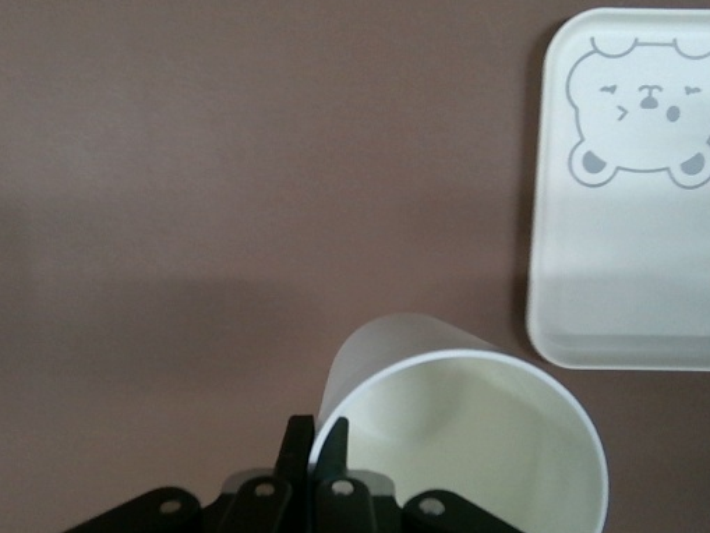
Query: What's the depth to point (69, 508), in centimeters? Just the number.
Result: 38.4
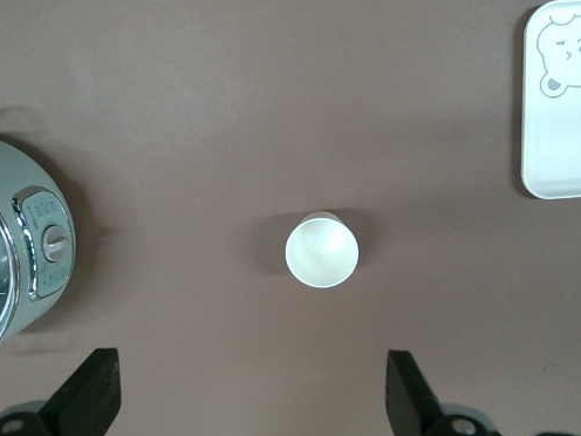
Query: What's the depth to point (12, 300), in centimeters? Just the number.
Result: 45.3
